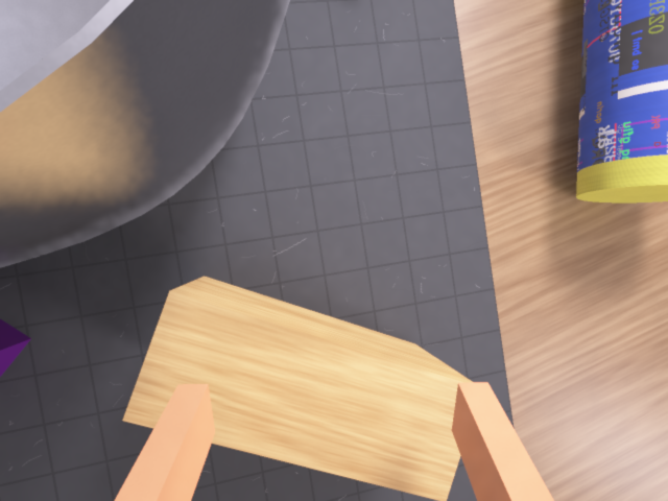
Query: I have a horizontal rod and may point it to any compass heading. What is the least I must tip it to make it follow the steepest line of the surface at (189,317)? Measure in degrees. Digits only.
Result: 0
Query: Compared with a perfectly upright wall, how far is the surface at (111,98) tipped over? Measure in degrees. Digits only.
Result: 1
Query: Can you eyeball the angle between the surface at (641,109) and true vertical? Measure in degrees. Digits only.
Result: 35
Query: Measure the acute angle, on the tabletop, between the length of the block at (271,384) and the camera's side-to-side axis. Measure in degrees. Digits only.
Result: 19
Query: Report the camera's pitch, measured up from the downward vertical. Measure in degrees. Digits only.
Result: 9
